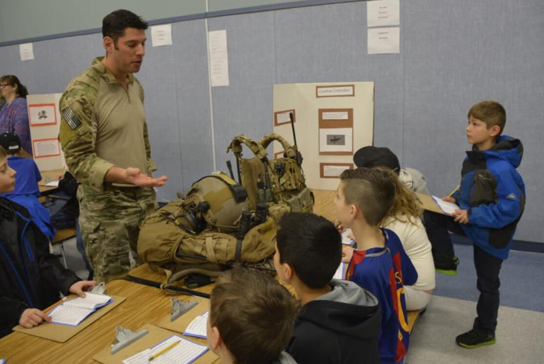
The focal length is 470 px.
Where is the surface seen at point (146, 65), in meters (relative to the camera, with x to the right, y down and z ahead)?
(-1.43, -1.32, 5.28)

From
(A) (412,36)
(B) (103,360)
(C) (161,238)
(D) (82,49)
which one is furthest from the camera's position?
(D) (82,49)

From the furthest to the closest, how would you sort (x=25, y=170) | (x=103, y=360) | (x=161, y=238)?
(x=25, y=170), (x=161, y=238), (x=103, y=360)

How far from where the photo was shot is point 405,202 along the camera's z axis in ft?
6.76

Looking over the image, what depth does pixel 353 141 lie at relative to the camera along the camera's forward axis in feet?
10.3

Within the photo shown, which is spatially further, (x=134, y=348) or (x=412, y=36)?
(x=412, y=36)

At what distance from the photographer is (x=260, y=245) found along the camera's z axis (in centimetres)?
194

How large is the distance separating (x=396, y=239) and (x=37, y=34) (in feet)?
19.5

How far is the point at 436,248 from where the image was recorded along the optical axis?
284cm

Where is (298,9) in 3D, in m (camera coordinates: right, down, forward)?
(0.25, -1.61, 4.32)

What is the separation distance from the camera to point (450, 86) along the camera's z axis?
382 cm

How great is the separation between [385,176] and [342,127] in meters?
1.37

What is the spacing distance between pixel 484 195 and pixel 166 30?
3896 mm

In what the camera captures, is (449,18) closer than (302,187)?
No

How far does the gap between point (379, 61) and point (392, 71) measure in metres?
0.14

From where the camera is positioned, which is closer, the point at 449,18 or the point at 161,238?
the point at 161,238

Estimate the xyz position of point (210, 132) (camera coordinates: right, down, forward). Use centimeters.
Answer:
(-67, -54, 509)

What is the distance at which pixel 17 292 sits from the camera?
192 centimetres

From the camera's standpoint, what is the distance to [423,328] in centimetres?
275

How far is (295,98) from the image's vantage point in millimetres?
3220

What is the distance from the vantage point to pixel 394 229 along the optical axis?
2072 mm

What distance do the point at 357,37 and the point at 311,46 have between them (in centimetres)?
45

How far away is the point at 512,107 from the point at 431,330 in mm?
1976
